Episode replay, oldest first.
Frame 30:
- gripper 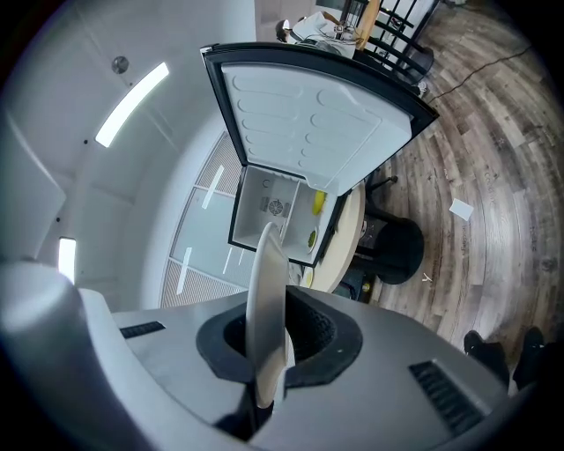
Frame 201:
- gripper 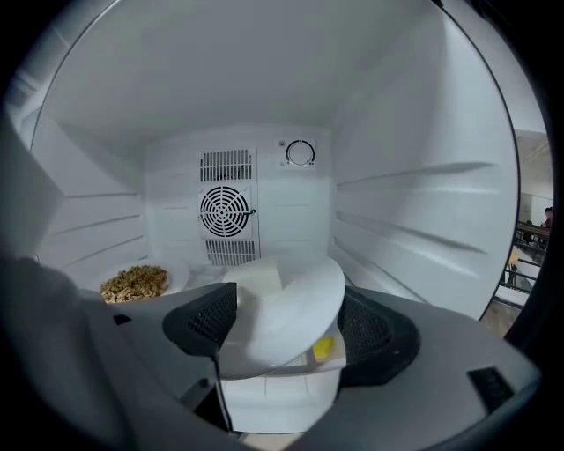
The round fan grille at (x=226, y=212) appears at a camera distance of 19.2 centimetres.
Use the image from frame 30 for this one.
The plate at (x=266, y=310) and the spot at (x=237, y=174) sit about 200.8 centimetres from each other.
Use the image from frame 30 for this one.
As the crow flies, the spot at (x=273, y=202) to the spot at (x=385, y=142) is 62.1 centimetres.
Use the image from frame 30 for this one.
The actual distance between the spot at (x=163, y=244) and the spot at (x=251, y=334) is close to 241.9 centimetres.
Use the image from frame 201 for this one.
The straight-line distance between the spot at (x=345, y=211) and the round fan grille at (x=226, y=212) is 17.0 centimetres.
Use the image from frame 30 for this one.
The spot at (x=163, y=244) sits 162.8 centimetres from the camera.
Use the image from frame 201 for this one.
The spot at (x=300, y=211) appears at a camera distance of 20.6 centimetres.
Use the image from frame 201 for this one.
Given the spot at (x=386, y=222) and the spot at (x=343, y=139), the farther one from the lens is the spot at (x=343, y=139).
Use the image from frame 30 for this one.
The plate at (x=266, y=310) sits 7.8 centimetres from the camera.
